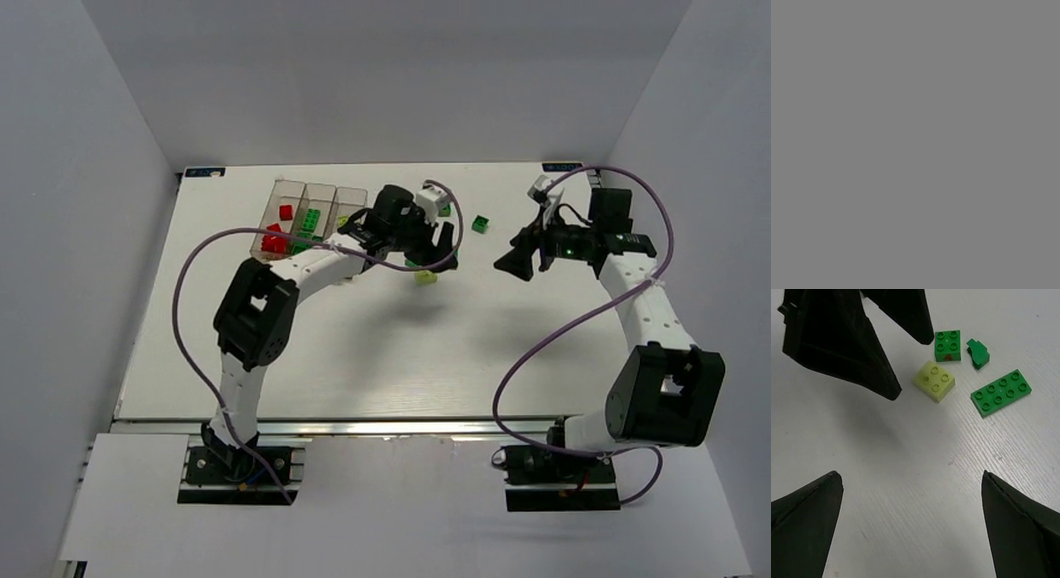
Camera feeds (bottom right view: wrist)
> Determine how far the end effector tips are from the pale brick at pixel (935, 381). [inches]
8.8 inches.
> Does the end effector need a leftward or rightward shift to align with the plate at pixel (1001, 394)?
Right.
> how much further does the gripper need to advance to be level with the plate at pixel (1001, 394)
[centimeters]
18.4 centimeters.
